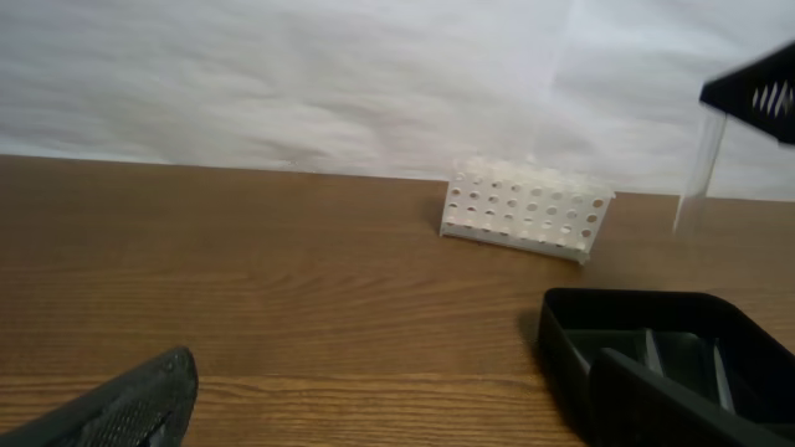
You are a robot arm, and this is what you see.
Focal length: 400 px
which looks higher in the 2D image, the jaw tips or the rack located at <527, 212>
the rack located at <527, 212>

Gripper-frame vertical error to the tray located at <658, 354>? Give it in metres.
down: 0.187 metres

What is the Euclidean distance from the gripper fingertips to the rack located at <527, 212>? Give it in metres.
~0.428 metres

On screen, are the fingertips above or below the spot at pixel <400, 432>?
above

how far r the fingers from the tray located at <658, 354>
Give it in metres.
~0.360 metres

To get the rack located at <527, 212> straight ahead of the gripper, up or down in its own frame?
down

